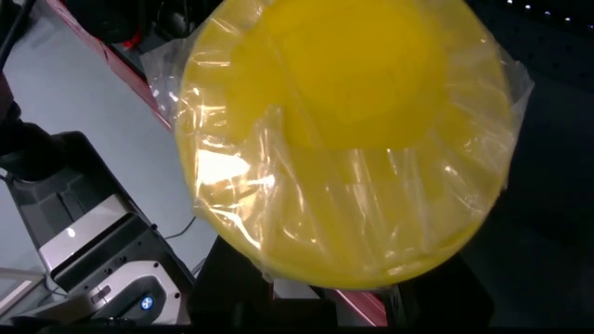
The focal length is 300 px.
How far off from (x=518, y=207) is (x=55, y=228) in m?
0.649

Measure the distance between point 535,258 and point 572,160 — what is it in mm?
103

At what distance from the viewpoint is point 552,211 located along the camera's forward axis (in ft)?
0.851

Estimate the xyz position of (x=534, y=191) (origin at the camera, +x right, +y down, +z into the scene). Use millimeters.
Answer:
(211, 22, 269)

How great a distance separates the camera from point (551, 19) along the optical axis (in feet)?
0.951

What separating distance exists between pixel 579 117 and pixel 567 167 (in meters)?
0.060

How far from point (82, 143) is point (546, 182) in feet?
2.330

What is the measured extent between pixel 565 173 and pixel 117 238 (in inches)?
23.39

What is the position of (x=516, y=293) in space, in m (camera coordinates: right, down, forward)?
(0.172, 0.100, 0.237)

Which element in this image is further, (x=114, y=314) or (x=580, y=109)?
(x=114, y=314)

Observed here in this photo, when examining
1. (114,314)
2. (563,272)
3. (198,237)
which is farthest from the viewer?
(198,237)

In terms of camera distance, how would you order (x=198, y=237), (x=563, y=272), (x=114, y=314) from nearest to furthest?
(x=563, y=272), (x=114, y=314), (x=198, y=237)

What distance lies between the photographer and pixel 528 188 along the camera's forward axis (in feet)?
0.889

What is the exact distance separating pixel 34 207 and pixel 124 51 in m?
0.316

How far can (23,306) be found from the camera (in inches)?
55.16

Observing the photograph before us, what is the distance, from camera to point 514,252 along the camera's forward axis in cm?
25.1

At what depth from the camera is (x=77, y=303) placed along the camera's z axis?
0.443 m

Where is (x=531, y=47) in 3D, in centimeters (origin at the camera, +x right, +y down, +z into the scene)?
(24.2, -12.2, 31.2)

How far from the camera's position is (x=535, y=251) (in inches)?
9.76

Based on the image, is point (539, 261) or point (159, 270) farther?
point (159, 270)

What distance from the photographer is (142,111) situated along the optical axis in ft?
5.178

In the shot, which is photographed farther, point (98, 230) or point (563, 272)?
point (98, 230)

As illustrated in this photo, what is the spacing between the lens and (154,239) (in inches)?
19.86
